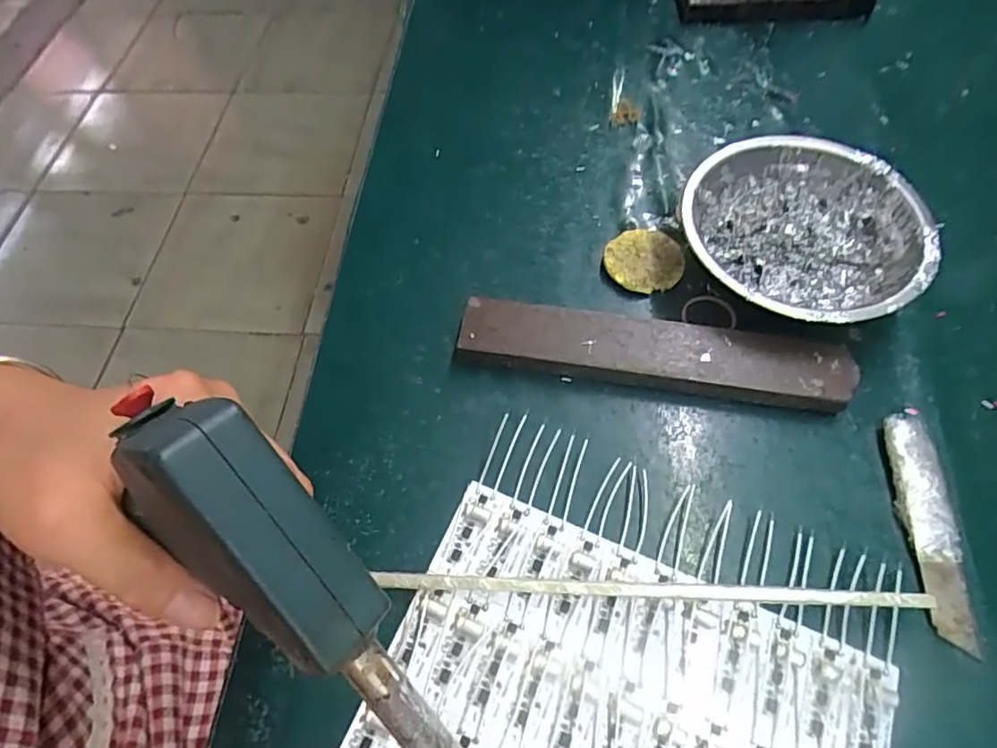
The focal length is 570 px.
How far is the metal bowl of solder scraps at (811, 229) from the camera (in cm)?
31.1
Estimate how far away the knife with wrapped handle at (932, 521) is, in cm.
25.7
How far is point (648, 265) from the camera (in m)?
0.331
